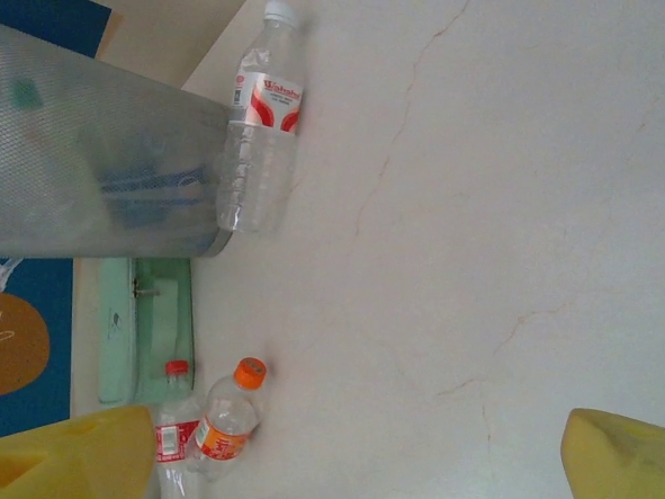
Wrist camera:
[request] If you want to line up with the orange-capped bottle at (x=233, y=411), is it a left or a right move? Tell me briefly.
[reply] Left, I think.
[request] If you want to line up with the red-and-white label at (x=270, y=98), is it a left or a right move? Tell me briefly.
[reply] Left, I think.
[request] If you want to line up with the white-capped bottle at (x=258, y=163), is it a left or a right move? Tell me briefly.
[reply] Left, I think.
[request] Would the hand remain short of the red-and-white label at (x=270, y=98) following a 0.6 m forward move along its axis? (yes/no)
[reply] no
[request] In the wrist cam, what up/down offset separates the end effector's pointing axis from the red-and-white label at (x=270, y=98)? Measure in m. Round it. Tell me briefly.
[reply] It's 0.03 m up.
[request] please estimate depth for the white-capped bottle at (x=258, y=163)
Measure in m. Round it. Tell me briefly.
[reply] Around 0.43 m.
